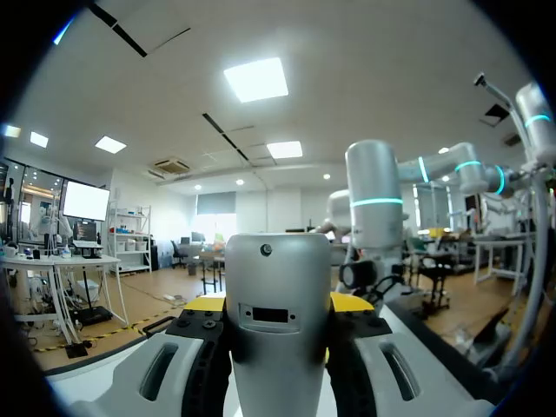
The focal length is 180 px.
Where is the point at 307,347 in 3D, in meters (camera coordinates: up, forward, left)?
(-0.060, 0.067, -0.011)

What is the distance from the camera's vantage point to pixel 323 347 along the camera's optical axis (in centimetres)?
7.3

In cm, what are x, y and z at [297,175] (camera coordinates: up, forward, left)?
(99.9, 453.4, -38.5)

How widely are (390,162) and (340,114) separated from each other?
248.0 cm

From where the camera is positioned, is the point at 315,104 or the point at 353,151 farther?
the point at 315,104

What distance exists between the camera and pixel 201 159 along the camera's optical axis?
3.539 meters

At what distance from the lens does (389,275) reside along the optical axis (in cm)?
24.5

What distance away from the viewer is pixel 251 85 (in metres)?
1.619

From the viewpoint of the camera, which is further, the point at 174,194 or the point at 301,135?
the point at 174,194

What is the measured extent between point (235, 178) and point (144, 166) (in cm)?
241.4

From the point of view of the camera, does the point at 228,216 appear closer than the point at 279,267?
No

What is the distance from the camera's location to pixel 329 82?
65.19 inches

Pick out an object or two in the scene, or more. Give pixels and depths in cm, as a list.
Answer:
- probe [275, 347]: 6.6 cm

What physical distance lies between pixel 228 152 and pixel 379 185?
11.618 feet

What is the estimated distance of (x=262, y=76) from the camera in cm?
149.3

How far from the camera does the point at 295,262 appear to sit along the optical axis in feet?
0.237

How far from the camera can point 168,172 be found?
3.950 metres

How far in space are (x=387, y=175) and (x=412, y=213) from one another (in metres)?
5.122
